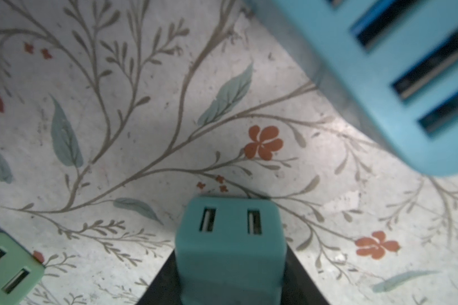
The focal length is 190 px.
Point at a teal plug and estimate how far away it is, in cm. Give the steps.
Location: (231, 244)
Edge pixels: (175, 253), (286, 253)
Span in the image = 286 - 175 = 111 px
Real span ≈ 3.9 cm
Distance = focal length · real span / span in the image = 190 · 3.9 / 111 = 6.7 cm
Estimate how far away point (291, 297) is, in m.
0.068
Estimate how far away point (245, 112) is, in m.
0.072
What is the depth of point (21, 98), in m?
0.080
